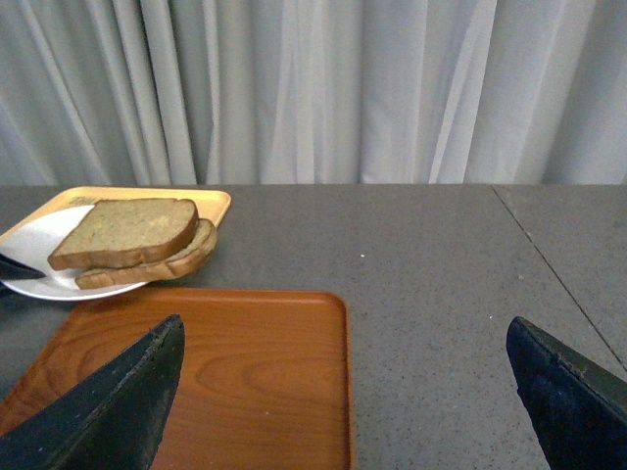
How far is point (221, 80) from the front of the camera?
61.5 cm

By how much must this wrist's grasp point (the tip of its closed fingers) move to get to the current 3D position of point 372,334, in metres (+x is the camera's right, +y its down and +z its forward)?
(0.053, 0.076, 0.305)

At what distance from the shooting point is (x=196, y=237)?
46.4cm

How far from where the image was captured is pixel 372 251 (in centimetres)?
53.0

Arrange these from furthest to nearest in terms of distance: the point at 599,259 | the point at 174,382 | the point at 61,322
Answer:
the point at 599,259 > the point at 61,322 > the point at 174,382

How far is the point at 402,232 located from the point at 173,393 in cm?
50.6

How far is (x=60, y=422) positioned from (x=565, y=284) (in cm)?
53.5

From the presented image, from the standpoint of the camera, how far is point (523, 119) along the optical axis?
23.89 inches

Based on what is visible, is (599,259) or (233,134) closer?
(599,259)

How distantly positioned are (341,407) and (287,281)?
0.181 m

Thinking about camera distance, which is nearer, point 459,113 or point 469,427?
point 469,427

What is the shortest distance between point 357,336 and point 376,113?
37.6 centimetres

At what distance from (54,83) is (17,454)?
0.729 metres

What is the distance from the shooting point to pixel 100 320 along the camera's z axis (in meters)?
0.425

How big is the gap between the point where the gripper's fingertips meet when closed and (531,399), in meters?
0.046

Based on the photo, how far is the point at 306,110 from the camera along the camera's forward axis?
2.048ft

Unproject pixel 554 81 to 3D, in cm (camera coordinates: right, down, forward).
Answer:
(37.2, -24.5, 59.9)

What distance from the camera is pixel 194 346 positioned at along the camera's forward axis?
0.394m

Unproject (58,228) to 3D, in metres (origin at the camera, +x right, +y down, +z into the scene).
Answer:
(-0.352, -0.015, 0.532)

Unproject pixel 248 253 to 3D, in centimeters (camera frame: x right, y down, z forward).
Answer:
(-8.9, 1.8, 53.1)

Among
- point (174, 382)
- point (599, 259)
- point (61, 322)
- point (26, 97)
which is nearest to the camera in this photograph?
point (174, 382)

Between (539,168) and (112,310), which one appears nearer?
(112,310)

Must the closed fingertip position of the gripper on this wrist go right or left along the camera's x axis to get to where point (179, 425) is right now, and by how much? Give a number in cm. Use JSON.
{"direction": "left", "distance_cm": 12.0}

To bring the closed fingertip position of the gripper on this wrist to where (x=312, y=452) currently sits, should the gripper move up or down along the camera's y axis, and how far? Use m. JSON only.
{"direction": "down", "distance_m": 0.145}

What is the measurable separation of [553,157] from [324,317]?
53.8 centimetres

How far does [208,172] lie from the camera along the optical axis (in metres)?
0.699

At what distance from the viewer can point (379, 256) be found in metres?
0.521
